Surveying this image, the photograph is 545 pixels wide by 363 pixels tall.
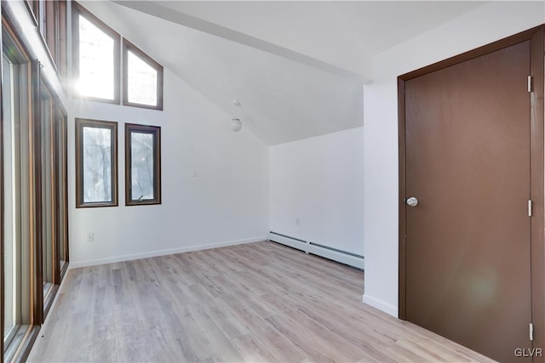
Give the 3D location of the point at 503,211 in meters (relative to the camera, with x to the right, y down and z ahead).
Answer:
(1.44, 0.19, 1.68)

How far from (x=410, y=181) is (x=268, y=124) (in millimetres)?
2722

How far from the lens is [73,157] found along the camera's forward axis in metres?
3.54

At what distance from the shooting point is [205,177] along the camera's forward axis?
452cm

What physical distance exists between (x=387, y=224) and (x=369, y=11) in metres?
1.72

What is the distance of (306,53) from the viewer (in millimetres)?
1937

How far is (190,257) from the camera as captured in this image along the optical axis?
4035 millimetres

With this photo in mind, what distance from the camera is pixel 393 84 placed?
7.45 ft

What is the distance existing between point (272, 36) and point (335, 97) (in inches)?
62.8

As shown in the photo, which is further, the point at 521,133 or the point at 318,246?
the point at 318,246

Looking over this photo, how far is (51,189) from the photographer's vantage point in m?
2.59

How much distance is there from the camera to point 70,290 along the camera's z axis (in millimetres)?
2812

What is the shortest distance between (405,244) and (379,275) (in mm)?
408

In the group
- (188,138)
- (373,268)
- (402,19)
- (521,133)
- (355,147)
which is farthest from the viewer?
(188,138)

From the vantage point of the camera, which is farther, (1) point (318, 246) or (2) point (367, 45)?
(1) point (318, 246)

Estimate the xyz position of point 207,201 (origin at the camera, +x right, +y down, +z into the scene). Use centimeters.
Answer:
(-110, 34, 454)

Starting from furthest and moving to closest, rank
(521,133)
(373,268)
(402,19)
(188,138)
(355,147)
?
(188,138) → (355,147) → (373,268) → (402,19) → (521,133)

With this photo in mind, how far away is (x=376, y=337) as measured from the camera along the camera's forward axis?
1955mm

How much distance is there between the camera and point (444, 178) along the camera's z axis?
1969mm

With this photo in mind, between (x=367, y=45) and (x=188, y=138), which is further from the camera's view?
(x=188, y=138)

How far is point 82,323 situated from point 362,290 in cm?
252

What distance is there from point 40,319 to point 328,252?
10.2ft

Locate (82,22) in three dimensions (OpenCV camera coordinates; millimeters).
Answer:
(-2592, -2169, 3668)
